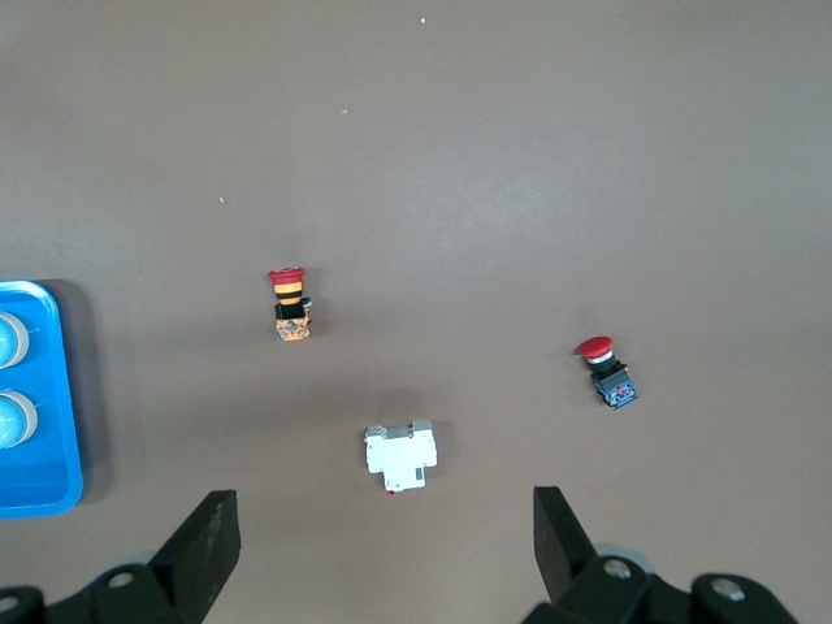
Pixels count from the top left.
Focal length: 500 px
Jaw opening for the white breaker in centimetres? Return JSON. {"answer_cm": 7.8}
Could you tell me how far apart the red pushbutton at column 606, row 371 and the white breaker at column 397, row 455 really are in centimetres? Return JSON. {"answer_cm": 25.4}
